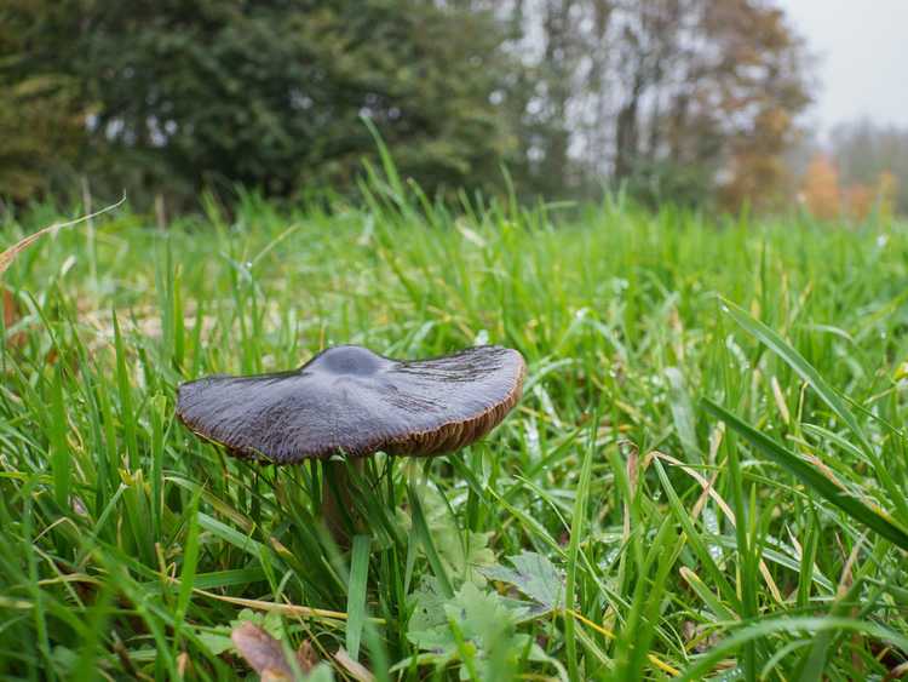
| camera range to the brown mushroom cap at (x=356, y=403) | 242 mm. |
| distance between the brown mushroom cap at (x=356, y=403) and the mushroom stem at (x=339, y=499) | 41 mm. |
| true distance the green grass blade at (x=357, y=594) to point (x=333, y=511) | 38 mm. |
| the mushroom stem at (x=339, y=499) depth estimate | 269 mm. |
